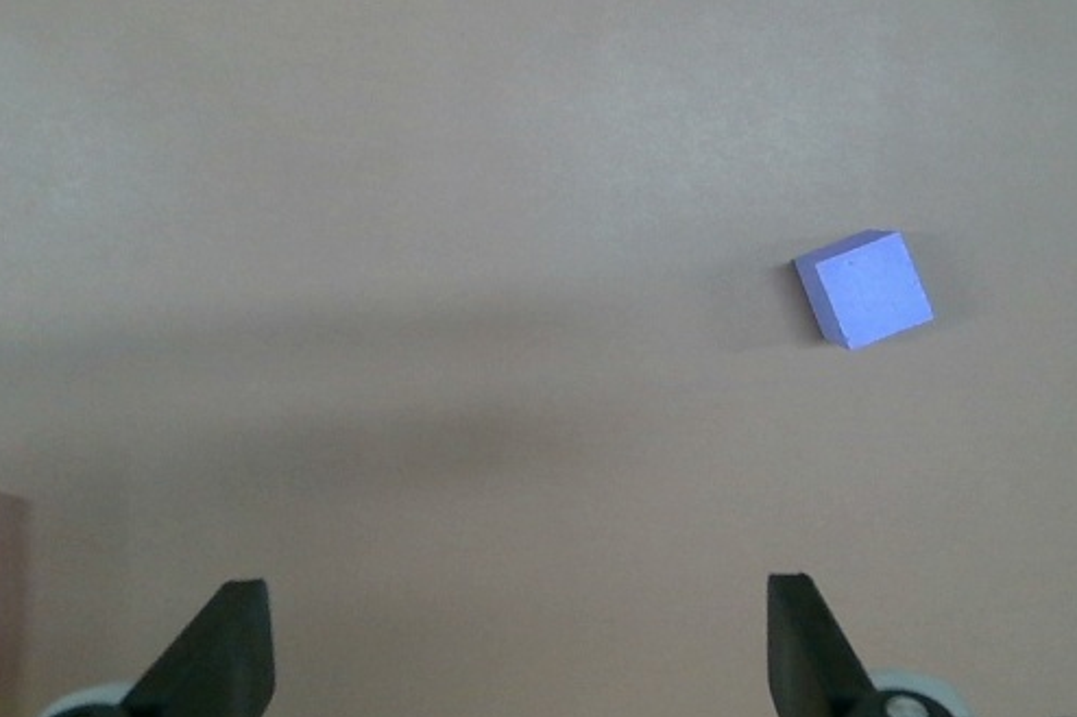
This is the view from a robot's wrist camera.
1. Check whether the purple block at pixel 862,277 measures more than 10 cm from side to side.
(A) No
(B) Yes
A
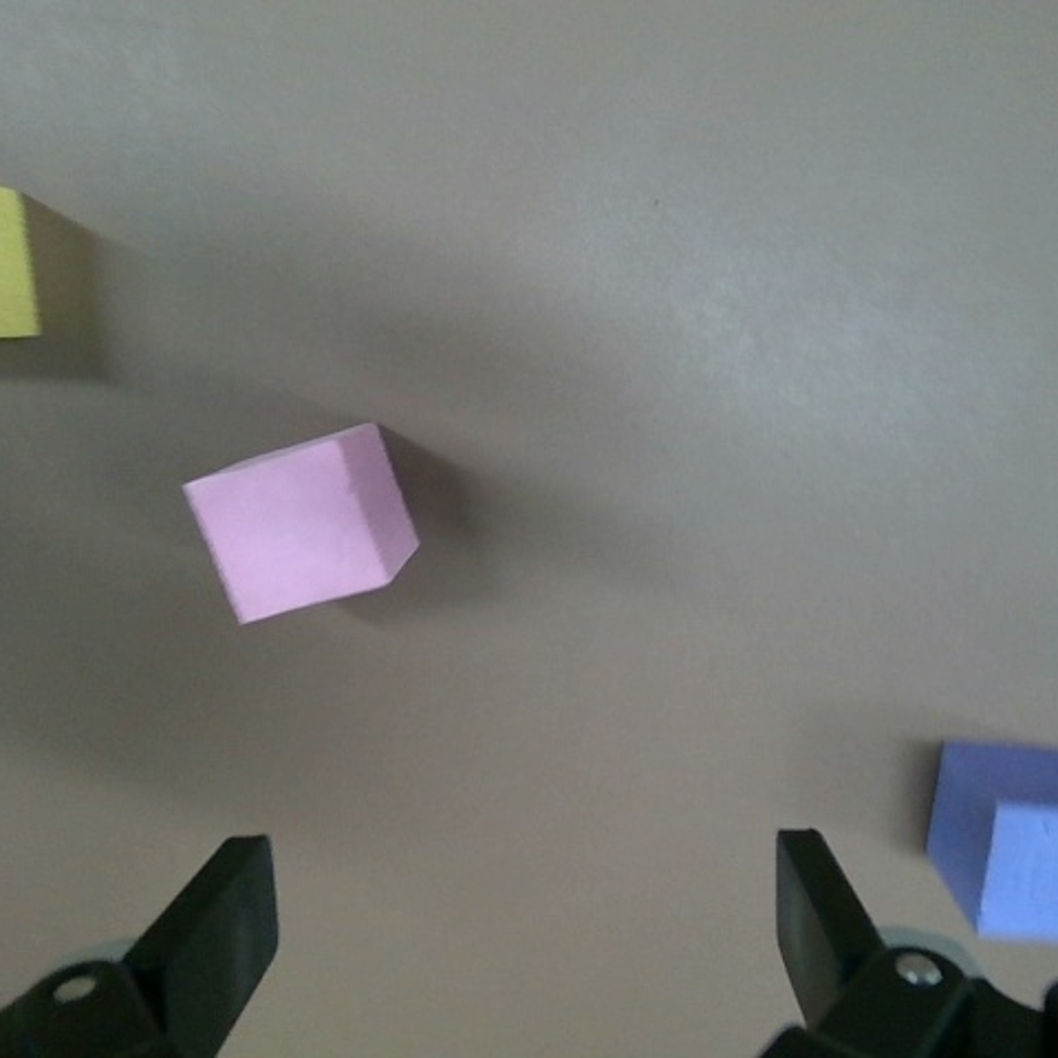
2. Check whether the small matte pink cube measures more than 20 cm from side to side.
(A) Yes
(B) No
B
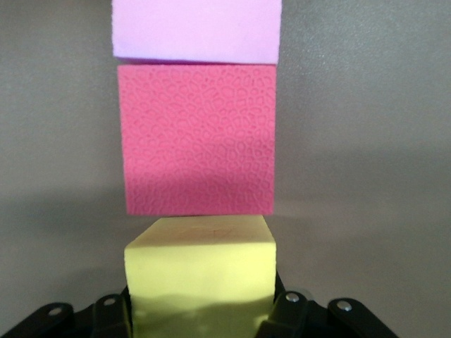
3. Check whether the pink matte foam cube at pixel 198,122 measures more than 10 cm from side to side.
(A) No
(B) Yes
A
